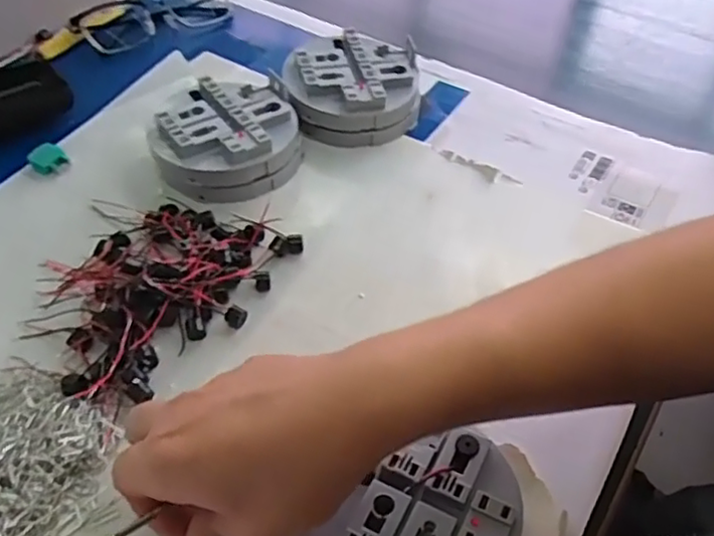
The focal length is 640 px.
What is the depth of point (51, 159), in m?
0.45
